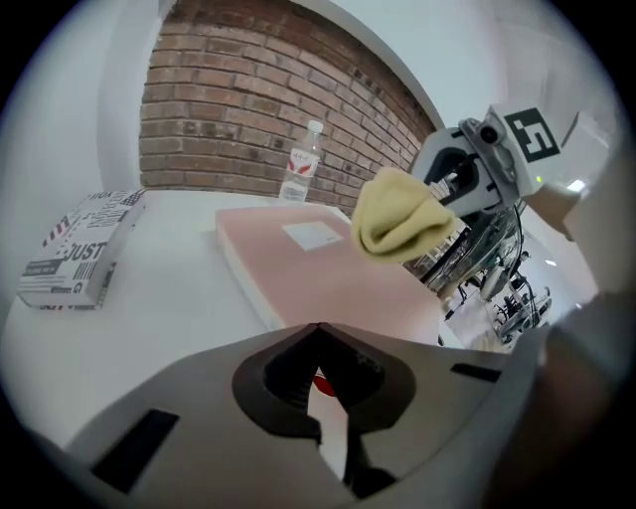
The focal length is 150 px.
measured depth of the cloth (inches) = 3.7
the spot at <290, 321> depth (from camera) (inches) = 4.5
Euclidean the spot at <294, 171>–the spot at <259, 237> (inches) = 8.4
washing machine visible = NO.
